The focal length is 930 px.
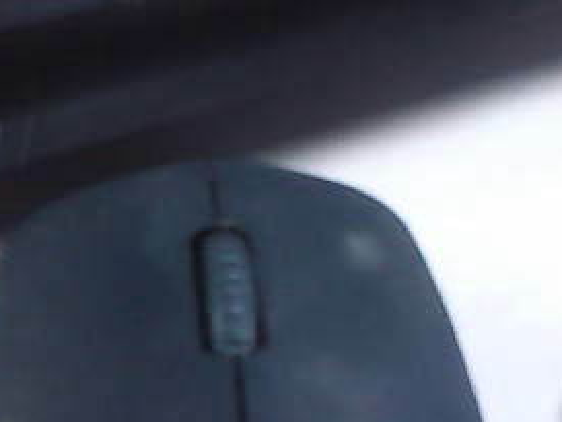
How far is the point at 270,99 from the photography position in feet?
0.544

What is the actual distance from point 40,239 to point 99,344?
0.063ft

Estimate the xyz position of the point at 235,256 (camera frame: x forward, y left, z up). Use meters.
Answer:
(0.111, 0.005, -0.005)

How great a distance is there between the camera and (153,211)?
11.6 cm

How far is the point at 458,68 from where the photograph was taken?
0.613 ft

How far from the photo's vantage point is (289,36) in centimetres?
16.3

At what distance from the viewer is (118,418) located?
98 mm

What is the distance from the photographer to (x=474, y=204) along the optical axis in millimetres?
189

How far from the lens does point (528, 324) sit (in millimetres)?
179

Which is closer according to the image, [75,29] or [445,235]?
[75,29]

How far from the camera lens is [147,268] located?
4.33 inches

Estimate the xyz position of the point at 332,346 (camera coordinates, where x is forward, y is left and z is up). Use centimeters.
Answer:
(10.6, -0.6, -1.6)

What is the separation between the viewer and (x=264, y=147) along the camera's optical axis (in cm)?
17.9

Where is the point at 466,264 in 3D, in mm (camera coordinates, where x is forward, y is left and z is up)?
(183, -37, -11)

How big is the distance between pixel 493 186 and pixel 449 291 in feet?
0.087

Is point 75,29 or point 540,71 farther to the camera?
point 540,71

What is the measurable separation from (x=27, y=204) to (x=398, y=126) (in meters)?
0.077

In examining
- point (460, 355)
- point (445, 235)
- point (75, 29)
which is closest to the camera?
point (460, 355)

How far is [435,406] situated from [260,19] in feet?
0.264

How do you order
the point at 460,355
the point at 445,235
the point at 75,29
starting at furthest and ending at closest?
1. the point at 445,235
2. the point at 75,29
3. the point at 460,355
